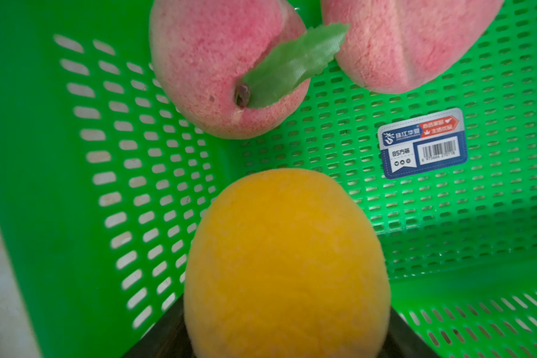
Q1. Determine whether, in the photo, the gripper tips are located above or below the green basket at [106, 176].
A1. below

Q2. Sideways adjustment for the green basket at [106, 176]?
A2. left by 0.059 meters

